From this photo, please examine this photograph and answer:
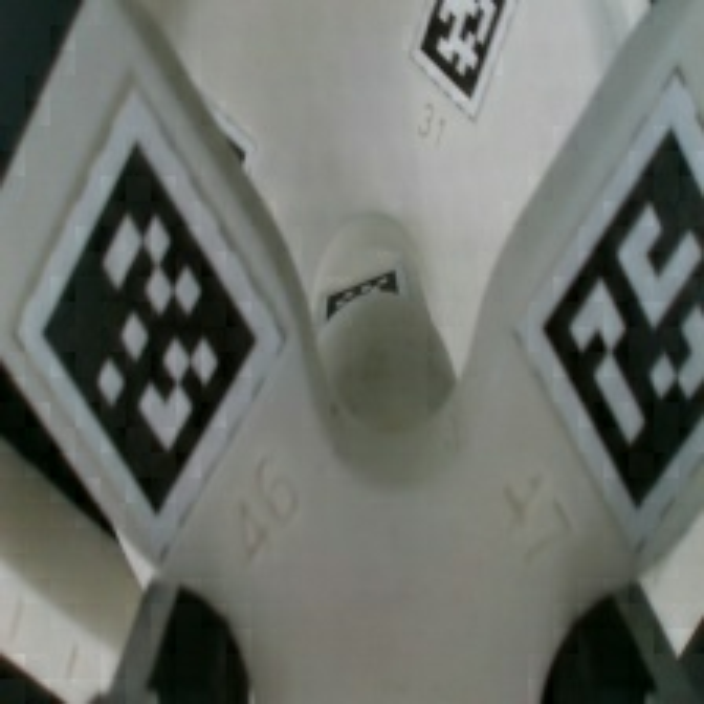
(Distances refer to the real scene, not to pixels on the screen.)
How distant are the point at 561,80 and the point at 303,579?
142 mm

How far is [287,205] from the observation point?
174 mm

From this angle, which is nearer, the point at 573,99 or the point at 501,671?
the point at 501,671

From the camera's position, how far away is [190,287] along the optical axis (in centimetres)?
6.0

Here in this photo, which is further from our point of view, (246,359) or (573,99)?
(573,99)

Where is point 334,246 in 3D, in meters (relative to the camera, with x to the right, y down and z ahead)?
(-0.008, -0.020, 0.174)

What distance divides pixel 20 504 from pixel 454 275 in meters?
0.168

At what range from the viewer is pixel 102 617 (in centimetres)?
18.7

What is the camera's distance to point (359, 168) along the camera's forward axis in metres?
0.172

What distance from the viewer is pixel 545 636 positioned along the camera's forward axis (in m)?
0.072

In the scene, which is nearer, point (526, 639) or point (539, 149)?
point (526, 639)

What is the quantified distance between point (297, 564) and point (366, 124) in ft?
0.383

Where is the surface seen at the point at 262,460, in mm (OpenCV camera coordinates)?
(-12, 8, 65)

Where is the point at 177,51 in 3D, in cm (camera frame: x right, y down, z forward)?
(-5.8, -5.4, 16.2)

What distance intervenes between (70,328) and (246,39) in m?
0.117

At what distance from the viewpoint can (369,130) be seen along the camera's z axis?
0.169 metres

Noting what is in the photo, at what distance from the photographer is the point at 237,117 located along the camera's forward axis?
0.168m

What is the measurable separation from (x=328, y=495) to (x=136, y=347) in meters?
0.026

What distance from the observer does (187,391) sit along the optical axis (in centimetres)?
6.3

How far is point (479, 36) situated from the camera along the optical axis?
164 millimetres

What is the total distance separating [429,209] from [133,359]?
12.8cm
